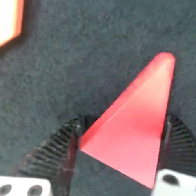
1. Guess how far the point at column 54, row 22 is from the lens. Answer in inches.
That's 3.5 in.
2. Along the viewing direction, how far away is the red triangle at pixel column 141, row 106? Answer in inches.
Its depth is about 4.1 in.
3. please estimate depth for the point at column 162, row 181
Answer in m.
It's about 0.073 m away.
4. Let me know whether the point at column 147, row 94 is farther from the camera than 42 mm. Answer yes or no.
Yes.
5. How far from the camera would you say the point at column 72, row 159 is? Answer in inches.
Maybe 4.0 in.
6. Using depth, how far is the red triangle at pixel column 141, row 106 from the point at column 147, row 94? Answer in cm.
That's roughly 0.8 cm.
